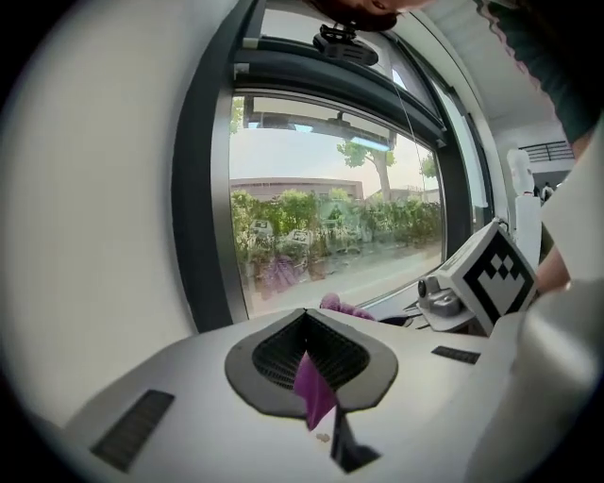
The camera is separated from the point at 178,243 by 11.4 cm.
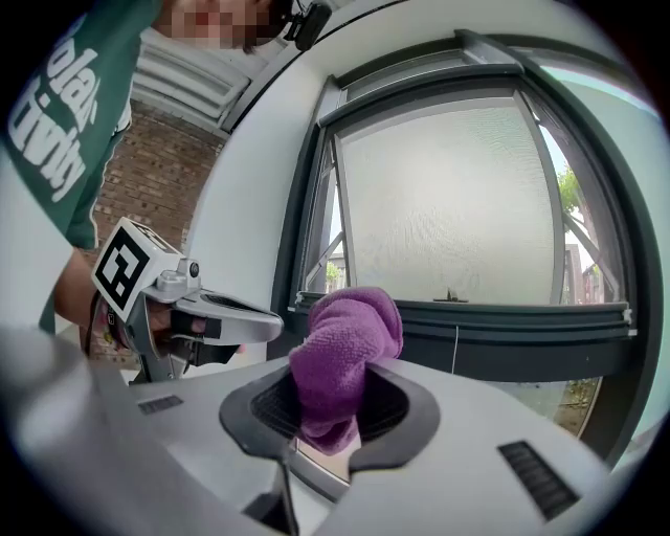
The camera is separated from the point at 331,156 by 58.6 cm.
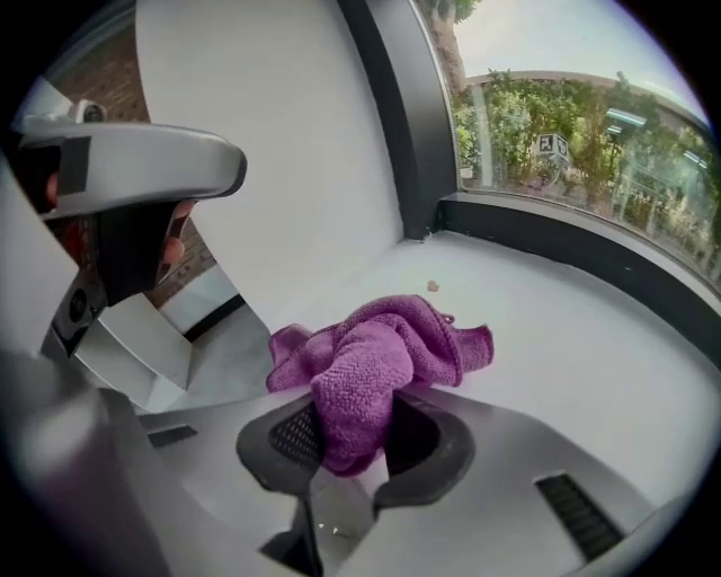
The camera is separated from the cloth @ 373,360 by 8.2 cm.
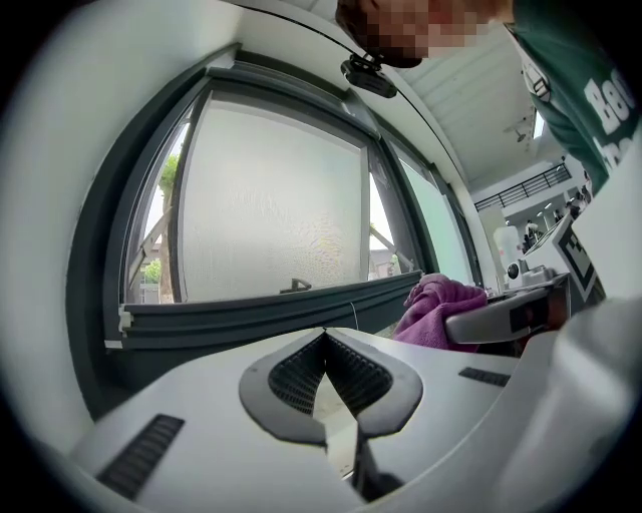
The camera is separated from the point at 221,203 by 41.6 cm.
